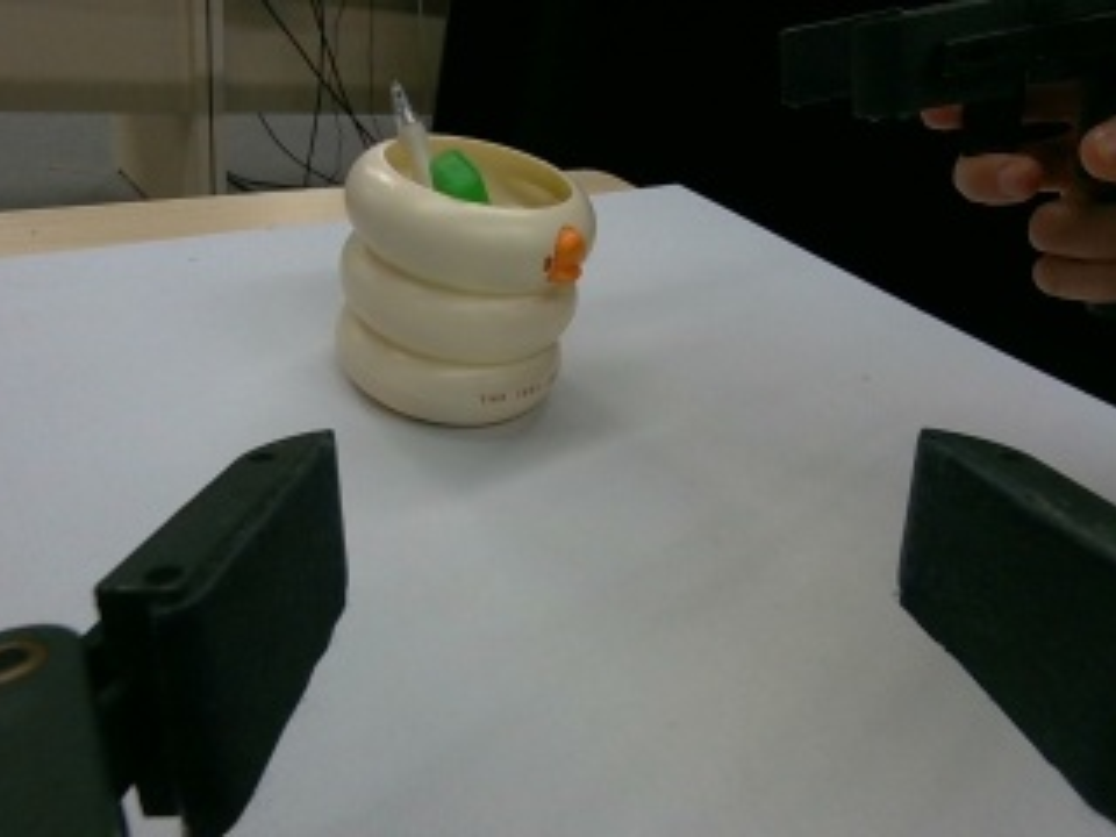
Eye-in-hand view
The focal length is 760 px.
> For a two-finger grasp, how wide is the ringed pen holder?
It's about 9.3 cm across.
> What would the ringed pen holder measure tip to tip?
About 13.1 cm, I think.
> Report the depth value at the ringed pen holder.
Looks like 27.6 cm.
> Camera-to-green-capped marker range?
About 28.2 cm.
